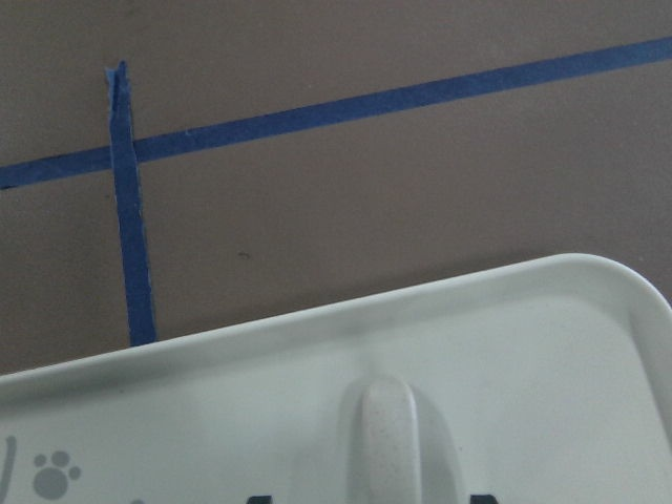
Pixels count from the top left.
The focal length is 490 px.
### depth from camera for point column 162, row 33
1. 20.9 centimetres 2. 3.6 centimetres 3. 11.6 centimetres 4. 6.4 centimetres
1

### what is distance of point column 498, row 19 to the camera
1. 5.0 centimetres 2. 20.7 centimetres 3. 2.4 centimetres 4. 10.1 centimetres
2

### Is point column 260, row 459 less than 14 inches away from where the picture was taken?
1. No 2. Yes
2

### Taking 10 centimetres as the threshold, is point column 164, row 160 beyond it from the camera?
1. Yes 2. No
1

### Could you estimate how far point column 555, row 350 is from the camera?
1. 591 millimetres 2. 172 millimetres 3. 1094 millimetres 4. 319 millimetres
2

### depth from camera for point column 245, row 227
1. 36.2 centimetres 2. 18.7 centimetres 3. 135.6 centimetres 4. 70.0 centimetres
2

